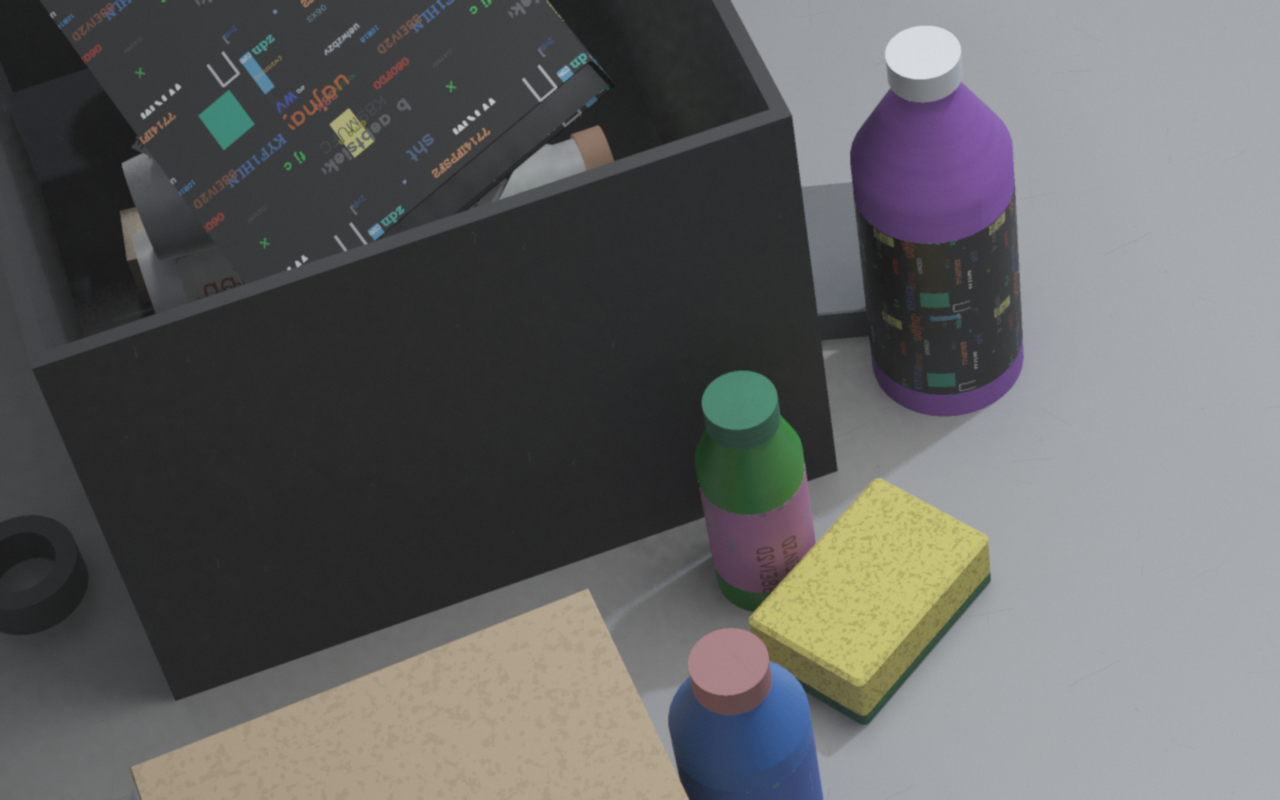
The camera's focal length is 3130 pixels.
the bottle at (x=937, y=234) range from camera:
128 cm
depth at point (x=143, y=6):
129 cm
camera range to the sponge at (x=872, y=599):
127 cm
point-to-point distance the bottle at (x=937, y=234)–the sponge at (x=872, y=599):
15 cm
Euclidean point (x=826, y=689)–point (x=292, y=501):
23 cm
point (x=292, y=501) distance to camera:
126 cm
camera-to-point (x=826, y=689) distance:
127 cm
